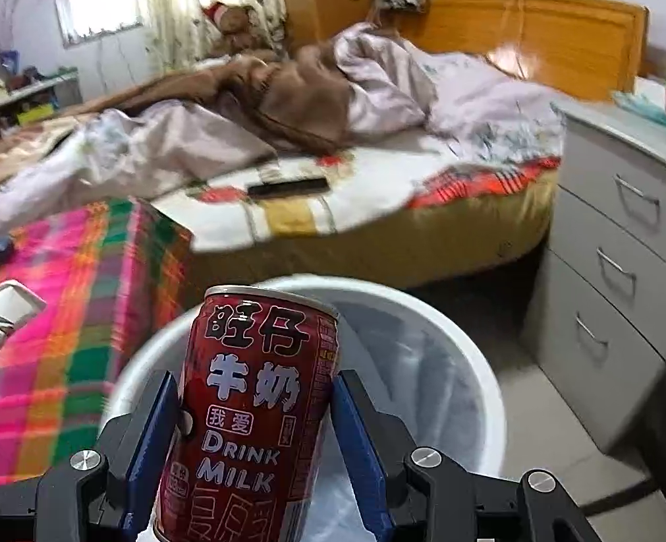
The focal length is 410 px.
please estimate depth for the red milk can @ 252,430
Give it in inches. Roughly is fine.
Depth: 4 in.
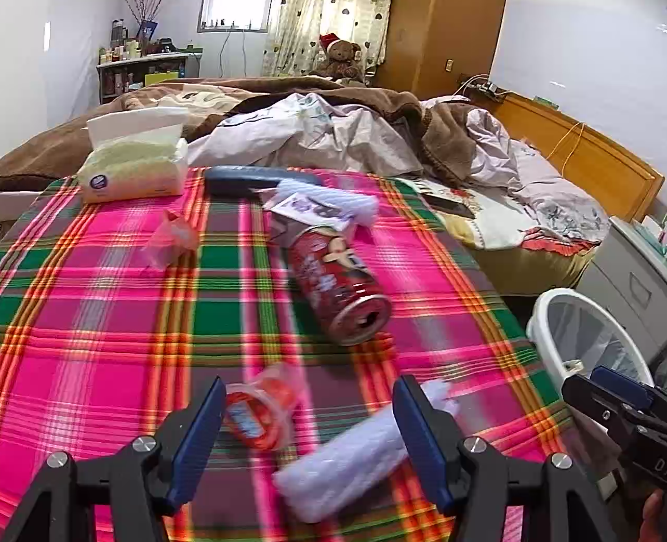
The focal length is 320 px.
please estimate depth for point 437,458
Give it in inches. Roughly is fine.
Depth: 3 in.
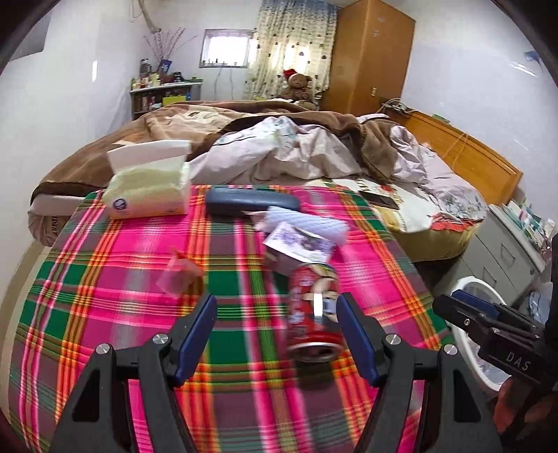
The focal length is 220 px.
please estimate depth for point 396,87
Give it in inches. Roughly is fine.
Depth: 57 in.
